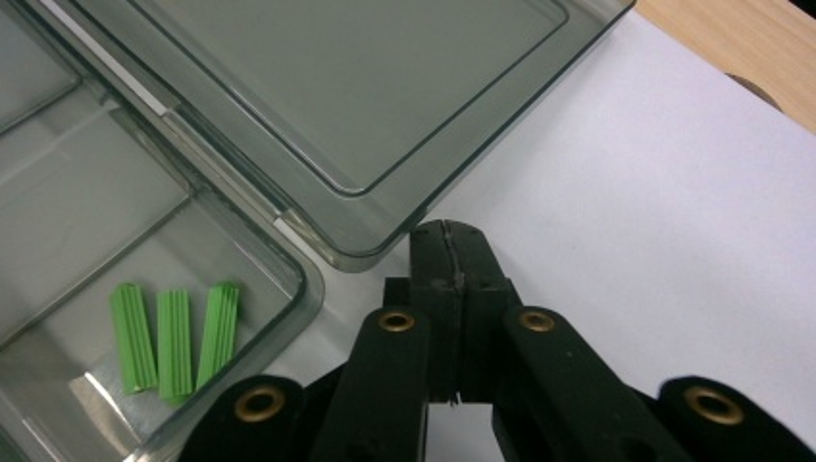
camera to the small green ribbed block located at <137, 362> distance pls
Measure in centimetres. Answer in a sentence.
In this image, the depth of the small green ribbed block located at <137, 362> is roughly 9.2 centimetres.
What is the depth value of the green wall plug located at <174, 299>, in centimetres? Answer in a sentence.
The green wall plug located at <174, 299> appears at a camera distance of 9.7 centimetres.
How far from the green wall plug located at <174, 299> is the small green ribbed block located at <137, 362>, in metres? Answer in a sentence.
The Euclidean distance from the small green ribbed block located at <137, 362> to the green wall plug located at <174, 299> measures 0.015 metres.
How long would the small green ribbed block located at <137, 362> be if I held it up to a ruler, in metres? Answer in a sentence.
The overall length of the small green ribbed block located at <137, 362> works out to 0.025 metres.
